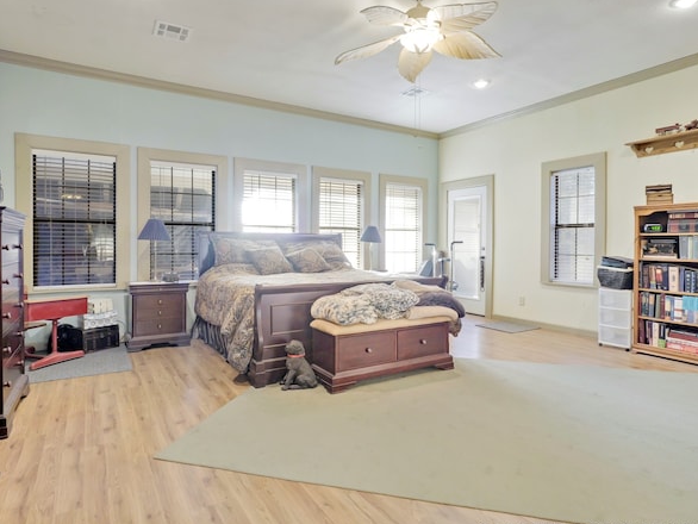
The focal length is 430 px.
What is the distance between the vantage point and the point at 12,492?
6.19ft

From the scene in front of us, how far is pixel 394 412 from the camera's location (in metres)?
2.82

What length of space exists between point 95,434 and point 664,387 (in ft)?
13.3

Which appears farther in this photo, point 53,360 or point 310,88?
point 310,88

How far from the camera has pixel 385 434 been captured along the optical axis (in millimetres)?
2506

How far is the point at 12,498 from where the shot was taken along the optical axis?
1.84m

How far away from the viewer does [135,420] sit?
2674 millimetres

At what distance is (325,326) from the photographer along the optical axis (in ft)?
10.8

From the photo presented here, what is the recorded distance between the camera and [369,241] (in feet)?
19.9

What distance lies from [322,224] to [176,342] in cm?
259

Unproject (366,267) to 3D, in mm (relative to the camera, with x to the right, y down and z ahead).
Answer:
(259, 81, 6482)

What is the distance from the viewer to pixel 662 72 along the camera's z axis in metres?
4.43

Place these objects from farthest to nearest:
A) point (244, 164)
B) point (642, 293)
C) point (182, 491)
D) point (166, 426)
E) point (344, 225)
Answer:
point (344, 225) > point (244, 164) > point (642, 293) > point (166, 426) > point (182, 491)

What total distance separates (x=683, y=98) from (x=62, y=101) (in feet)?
20.6

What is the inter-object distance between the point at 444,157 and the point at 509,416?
204 inches

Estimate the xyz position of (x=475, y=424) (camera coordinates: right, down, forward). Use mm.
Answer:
(781, 1003, 2650)

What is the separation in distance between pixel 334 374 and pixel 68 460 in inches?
66.2

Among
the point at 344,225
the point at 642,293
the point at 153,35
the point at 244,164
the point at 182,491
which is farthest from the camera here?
the point at 344,225

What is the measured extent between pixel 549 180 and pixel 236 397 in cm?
470

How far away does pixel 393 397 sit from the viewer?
3.08 metres

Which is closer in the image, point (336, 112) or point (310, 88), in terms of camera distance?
point (310, 88)

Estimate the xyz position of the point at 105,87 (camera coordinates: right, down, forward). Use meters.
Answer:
(-2.63, -1.88, 4.57)

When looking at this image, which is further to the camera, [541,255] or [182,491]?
[541,255]
